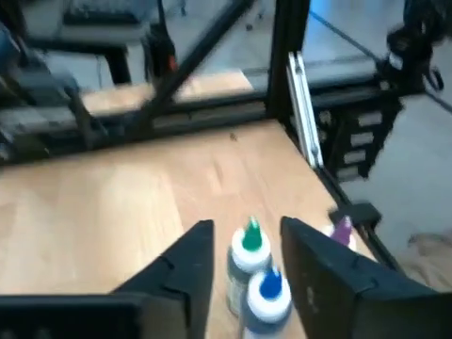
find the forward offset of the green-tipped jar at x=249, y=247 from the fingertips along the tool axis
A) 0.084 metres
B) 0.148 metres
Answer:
A)
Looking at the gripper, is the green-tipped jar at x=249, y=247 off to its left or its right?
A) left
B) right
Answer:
B)
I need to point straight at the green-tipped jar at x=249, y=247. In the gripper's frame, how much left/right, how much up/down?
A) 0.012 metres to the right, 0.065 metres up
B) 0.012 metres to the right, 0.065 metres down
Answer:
B)
